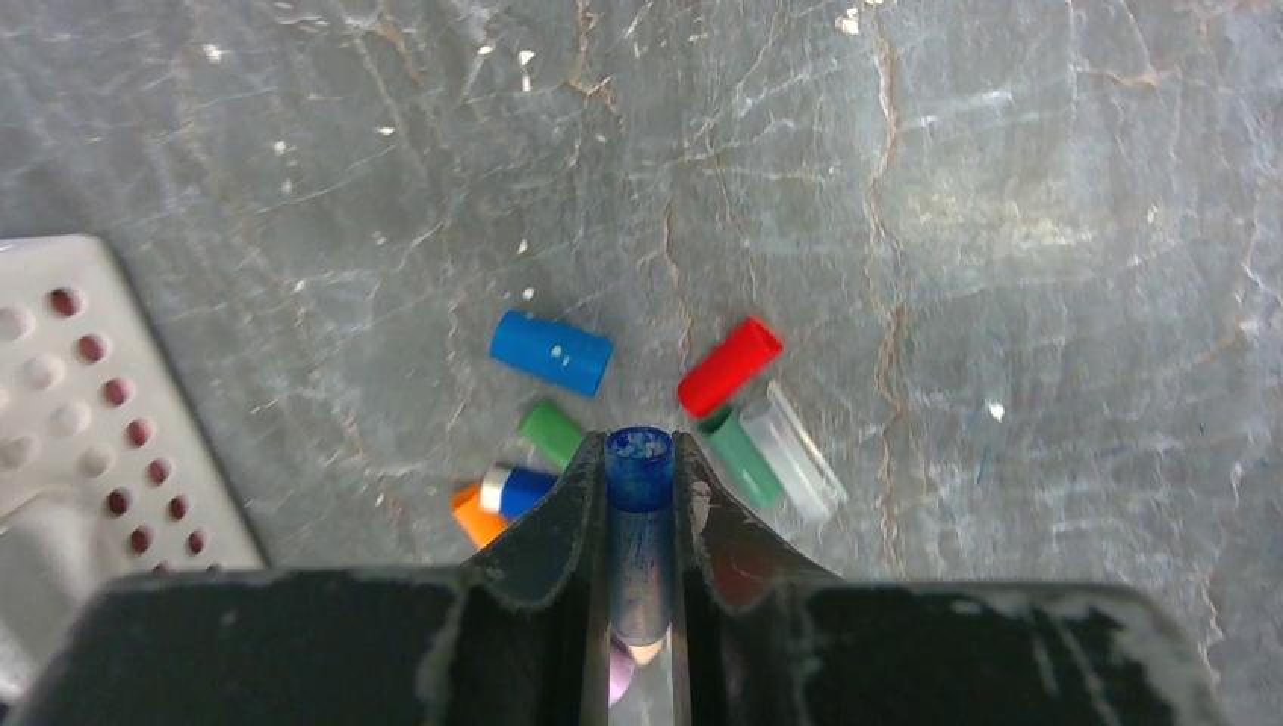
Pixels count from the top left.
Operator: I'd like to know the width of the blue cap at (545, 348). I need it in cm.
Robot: 1.6
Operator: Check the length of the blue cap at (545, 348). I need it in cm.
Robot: 3.1
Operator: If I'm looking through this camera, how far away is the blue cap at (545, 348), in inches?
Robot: 7.0
